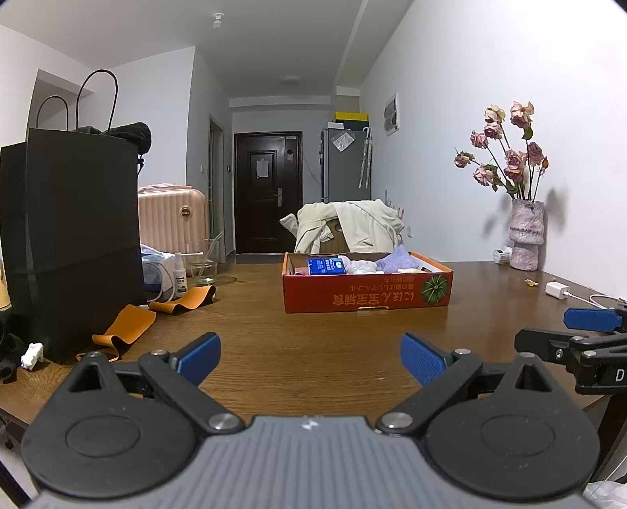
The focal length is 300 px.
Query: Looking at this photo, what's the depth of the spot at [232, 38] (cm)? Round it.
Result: It's roughly 241 cm from the lens.
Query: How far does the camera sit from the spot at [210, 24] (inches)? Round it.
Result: Somewhere near 82 in.
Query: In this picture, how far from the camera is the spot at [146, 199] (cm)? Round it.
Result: 69 cm, roughly.
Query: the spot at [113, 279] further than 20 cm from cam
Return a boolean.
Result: true
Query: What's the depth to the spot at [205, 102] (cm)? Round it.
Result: 314 cm or so.
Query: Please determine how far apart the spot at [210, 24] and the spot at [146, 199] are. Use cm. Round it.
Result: 255 cm
